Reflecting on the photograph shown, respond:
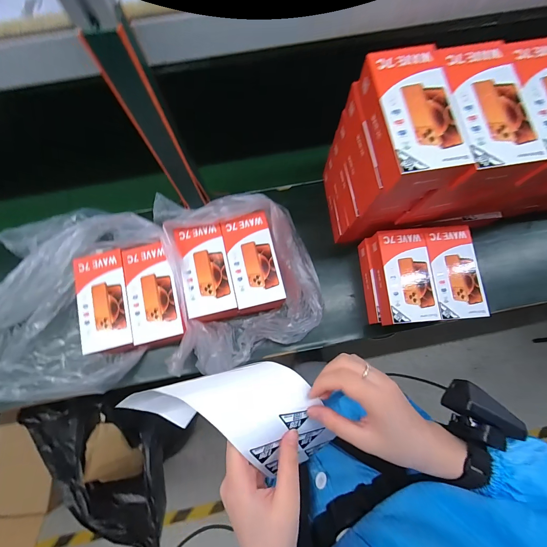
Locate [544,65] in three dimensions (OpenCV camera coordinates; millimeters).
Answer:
(363, -278, 386)

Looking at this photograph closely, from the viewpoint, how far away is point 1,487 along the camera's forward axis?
0.92 m

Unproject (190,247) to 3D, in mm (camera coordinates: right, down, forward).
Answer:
(-162, -51, 560)

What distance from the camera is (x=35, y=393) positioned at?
0.54 meters

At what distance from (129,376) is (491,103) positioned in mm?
771

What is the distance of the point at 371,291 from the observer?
614mm

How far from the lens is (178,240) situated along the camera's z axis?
56.1cm

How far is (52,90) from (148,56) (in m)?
0.54

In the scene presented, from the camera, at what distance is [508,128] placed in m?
0.36

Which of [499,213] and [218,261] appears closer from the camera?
[218,261]

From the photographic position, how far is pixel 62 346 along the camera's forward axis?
617 millimetres

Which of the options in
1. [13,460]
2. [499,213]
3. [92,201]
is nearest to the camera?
[499,213]

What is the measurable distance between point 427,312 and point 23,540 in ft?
4.47

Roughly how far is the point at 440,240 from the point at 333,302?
250 mm

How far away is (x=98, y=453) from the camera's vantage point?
2.554ft

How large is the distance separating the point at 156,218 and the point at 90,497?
0.77 meters

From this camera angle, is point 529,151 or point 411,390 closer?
point 529,151

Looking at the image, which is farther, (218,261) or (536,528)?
(218,261)

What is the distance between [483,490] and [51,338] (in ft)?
2.48

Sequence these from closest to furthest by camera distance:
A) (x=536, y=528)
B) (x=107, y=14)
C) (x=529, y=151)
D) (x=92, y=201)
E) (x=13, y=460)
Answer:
(x=536, y=528) → (x=107, y=14) → (x=529, y=151) → (x=92, y=201) → (x=13, y=460)

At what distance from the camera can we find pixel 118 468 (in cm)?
80.6

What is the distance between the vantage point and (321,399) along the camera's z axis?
0.960 feet

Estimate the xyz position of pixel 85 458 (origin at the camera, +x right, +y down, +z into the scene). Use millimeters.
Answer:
(-498, 490, 764)
